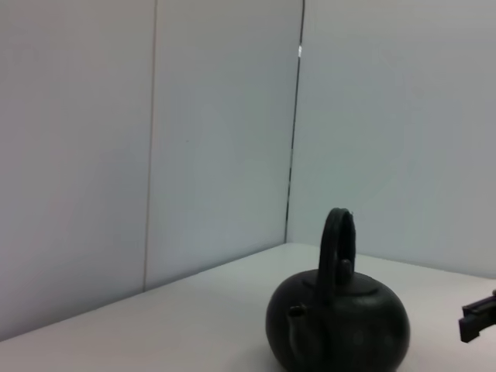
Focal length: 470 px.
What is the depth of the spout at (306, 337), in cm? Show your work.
Actual span ≈ 2.5 cm
Edge pixels: (290, 341), (320, 334)
Span in the image = √((320 − 290)² + (341 − 334)²) = 31 px
Depth = focal length × actual span ÷ span in the image = 470 × 2.5 ÷ 31 = 37.9 cm
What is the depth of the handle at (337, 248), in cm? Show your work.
Actual span ≈ 8.8 cm
Edge pixels: (331, 303), (343, 208)
Span in the image = √((343 − 331)² + (303 − 208)²) = 96 px
Depth = focal length × actual span ÷ span in the image = 470 × 8.8 ÷ 96 = 43.1 cm
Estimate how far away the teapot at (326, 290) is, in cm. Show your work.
Actual span ≈ 10.6 cm
Edge pixels: (276, 290), (390, 290)
Span in the image = 390 − 276 = 114 px
Depth = focal length × actual span ÷ span in the image = 470 × 10.6 ÷ 114 = 43.7 cm
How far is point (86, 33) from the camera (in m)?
0.540
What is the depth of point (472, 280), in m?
0.795
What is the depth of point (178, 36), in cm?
66.2
